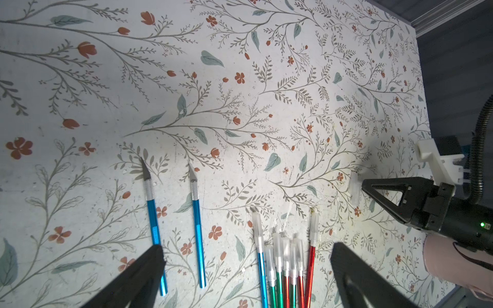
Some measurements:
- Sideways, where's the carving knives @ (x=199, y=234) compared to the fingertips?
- Left by 0.054 m.
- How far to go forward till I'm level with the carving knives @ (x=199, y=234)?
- 0.076 m.
